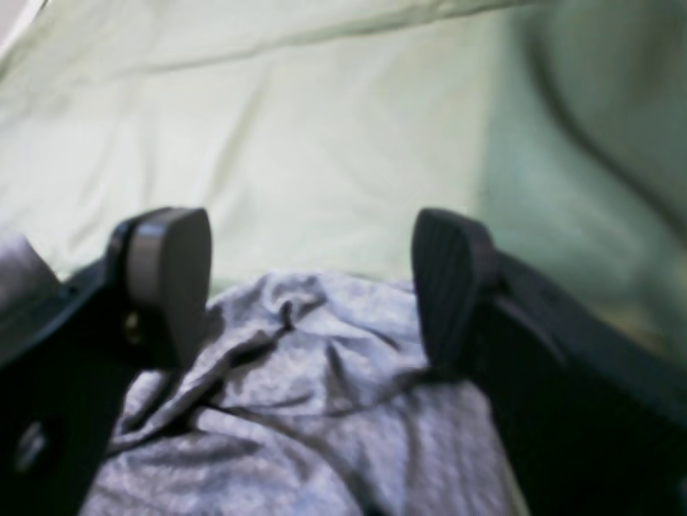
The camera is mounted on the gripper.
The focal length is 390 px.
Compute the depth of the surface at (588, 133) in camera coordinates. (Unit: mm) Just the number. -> 231
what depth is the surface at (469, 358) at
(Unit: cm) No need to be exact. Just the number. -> 8
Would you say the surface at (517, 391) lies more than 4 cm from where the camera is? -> Yes.
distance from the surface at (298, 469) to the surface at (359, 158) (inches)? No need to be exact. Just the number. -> 8
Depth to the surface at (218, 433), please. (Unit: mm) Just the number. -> 211
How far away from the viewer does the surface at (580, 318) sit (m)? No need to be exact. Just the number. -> 0.07
